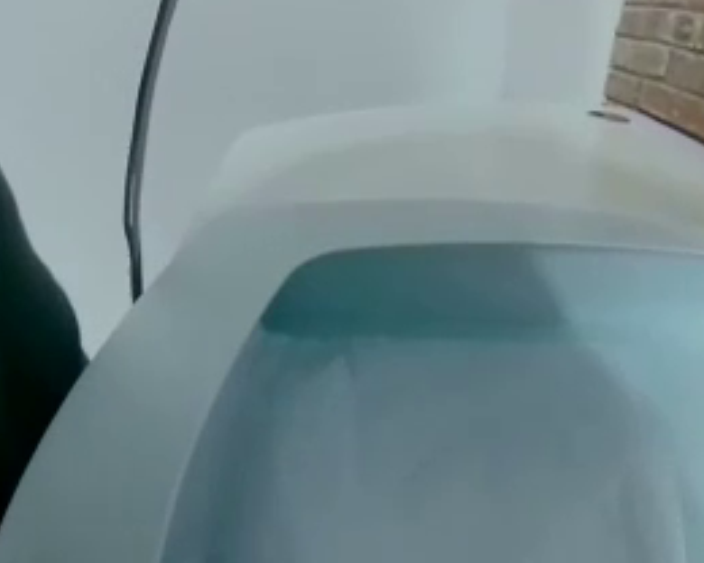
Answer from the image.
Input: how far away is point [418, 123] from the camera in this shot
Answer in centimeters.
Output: 52.9
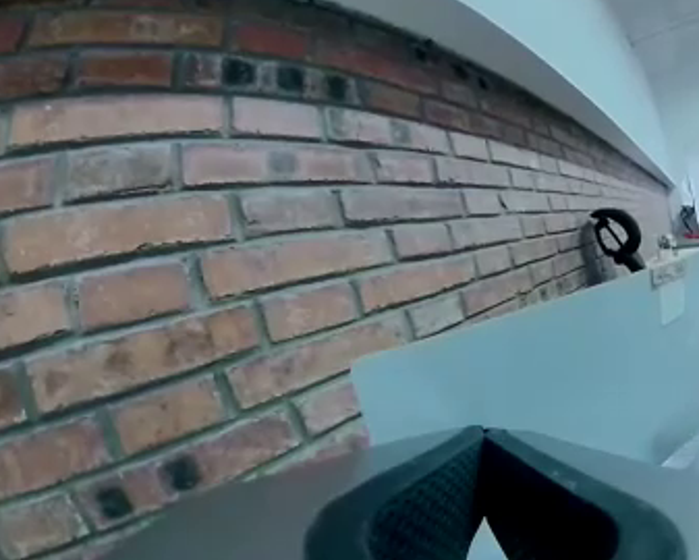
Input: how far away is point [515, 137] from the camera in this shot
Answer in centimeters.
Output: 61.8
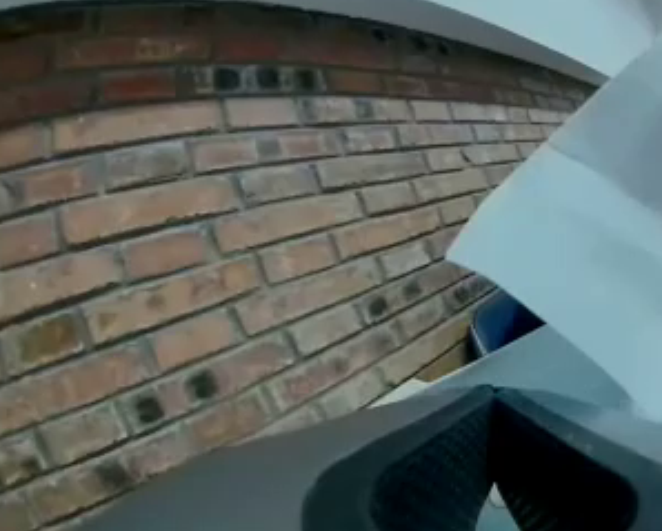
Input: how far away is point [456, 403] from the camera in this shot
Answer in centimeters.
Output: 9.4
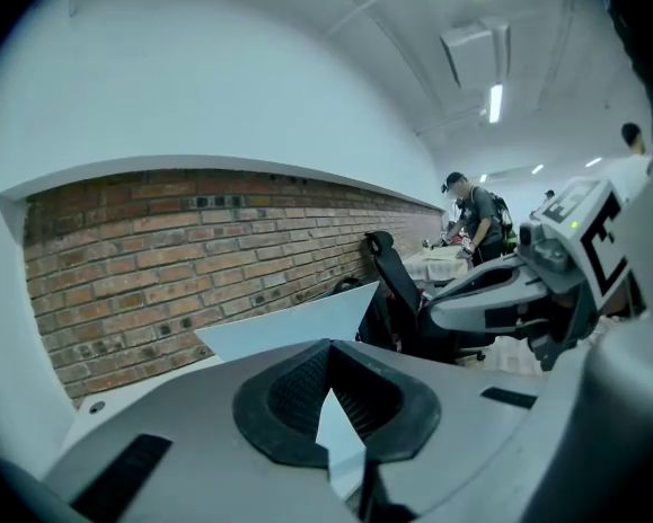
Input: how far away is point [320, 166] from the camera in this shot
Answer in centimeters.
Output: 72.3
